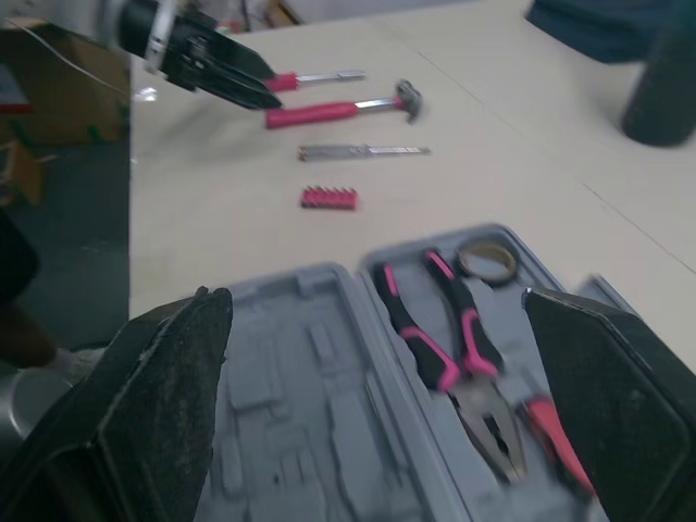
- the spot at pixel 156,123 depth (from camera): 49.2 centimeters
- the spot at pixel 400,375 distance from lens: 24.6 centimeters
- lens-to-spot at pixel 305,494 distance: 20.7 centimeters
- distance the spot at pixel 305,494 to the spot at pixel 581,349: 17.4 centimeters
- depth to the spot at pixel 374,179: 40.7 centimeters
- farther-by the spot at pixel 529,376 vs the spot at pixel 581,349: 17.2 centimeters
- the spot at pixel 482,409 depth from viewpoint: 23.2 centimeters
